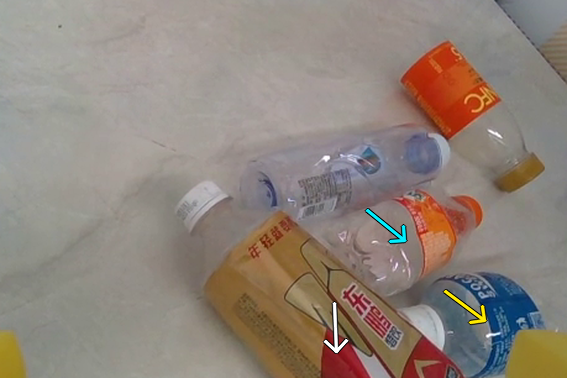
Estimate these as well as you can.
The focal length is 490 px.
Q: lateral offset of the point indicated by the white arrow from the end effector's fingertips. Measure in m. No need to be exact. right: 0.04 meters
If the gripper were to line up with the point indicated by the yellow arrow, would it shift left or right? right
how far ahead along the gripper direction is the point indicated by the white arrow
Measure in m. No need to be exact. 0.10 meters
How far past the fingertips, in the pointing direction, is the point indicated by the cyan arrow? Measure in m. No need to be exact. 0.18 meters
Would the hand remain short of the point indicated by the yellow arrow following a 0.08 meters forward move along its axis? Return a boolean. true
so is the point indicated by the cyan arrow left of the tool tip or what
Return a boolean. false
